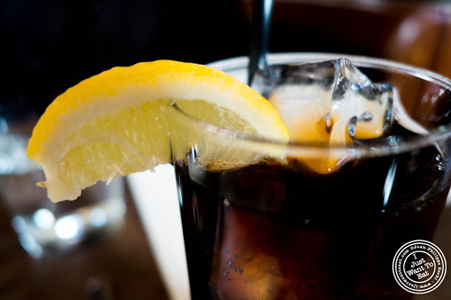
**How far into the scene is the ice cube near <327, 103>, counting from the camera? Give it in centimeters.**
16 centimeters, roughly.

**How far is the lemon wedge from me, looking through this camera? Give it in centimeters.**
I'd say 14 centimeters.

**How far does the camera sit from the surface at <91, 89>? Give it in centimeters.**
Estimated at 14 centimeters.

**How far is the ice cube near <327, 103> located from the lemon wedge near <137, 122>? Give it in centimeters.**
approx 5 centimeters

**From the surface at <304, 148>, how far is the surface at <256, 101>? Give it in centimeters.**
I'd say 2 centimeters.

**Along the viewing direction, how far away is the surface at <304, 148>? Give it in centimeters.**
About 12 centimeters from the camera.

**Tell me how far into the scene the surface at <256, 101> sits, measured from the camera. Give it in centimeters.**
It's 14 centimeters away.

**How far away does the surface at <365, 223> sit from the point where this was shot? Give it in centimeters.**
13 centimeters or so.

